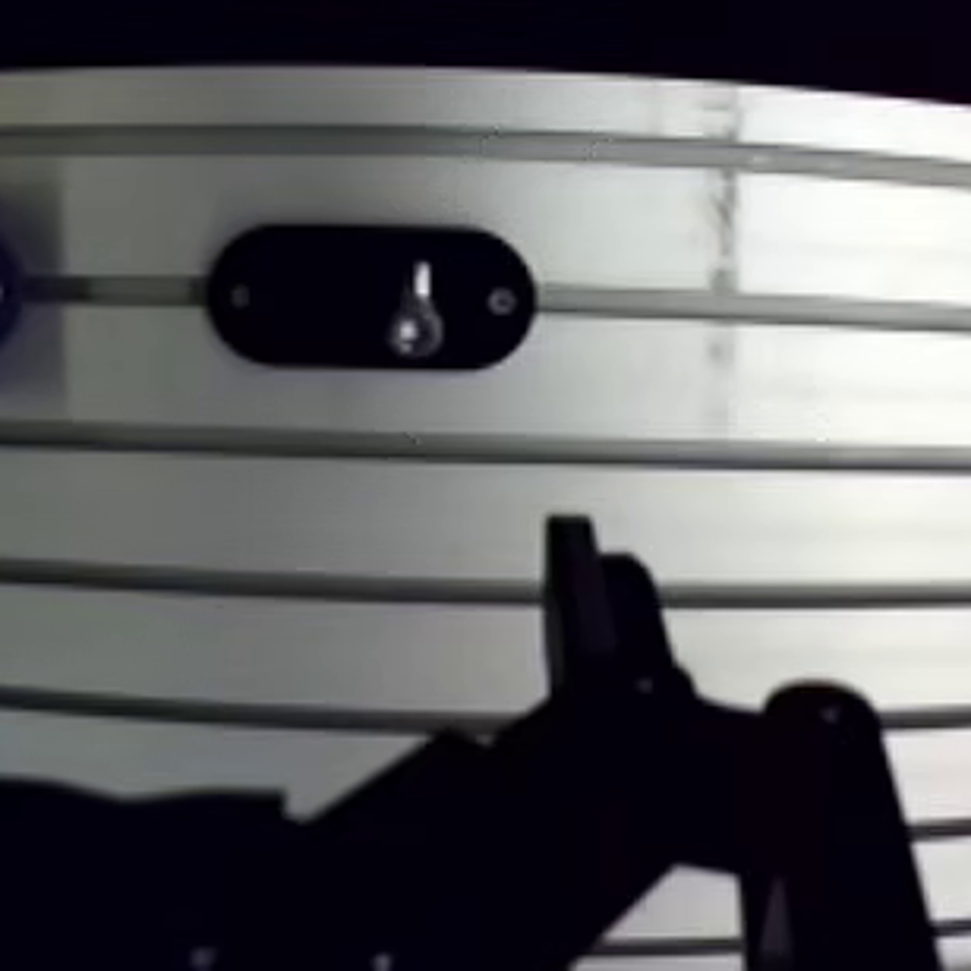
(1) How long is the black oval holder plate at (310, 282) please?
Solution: 0.10 m.
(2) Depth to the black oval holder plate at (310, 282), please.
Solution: 0.38 m.
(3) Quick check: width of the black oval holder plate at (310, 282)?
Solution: 0.04 m.
